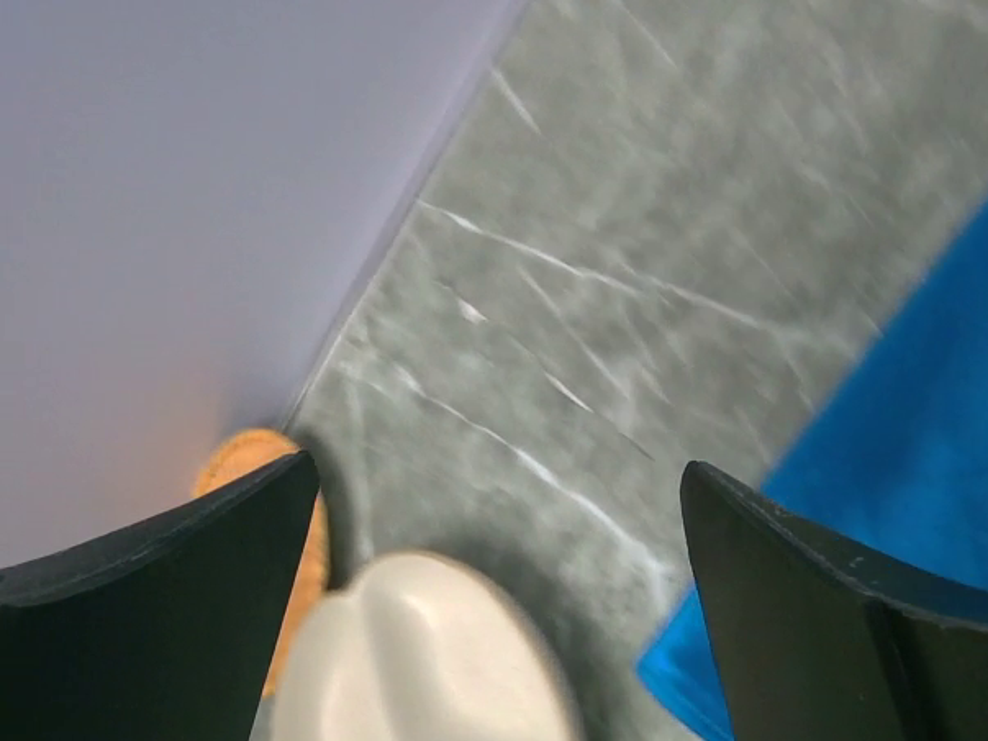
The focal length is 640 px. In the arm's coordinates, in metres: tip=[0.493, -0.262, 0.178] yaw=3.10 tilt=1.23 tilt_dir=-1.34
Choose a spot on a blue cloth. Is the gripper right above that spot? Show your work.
Blue cloth: at (923, 459)
Where the gripper would land: (726, 516)
Error right in the image ≈ 0.072 m
Error up in the image ≈ 0.017 m
Image right, in the arm's axes = (cos(yaw), sin(yaw)) = (cos(3.10), sin(3.10)) = (-0.999, 0.042)
Image up, in the arm's axes = (-sin(yaw), cos(yaw)) = (-0.042, -0.999)
Move = error right × image right + error up × image up = 0.072 × (-0.999, 0.042) + 0.017 × (-0.042, -0.999) = (-0.073, -0.014) m
Goal = tip + move = (0.493, -0.262) + (-0.073, -0.014) = (0.420, -0.276) m
Length of the move = √((-0.073)² + (-0.014)²) = 0.074 m
Lined up (within 0.02 m)? 0.074 ≥ 0.02, so no
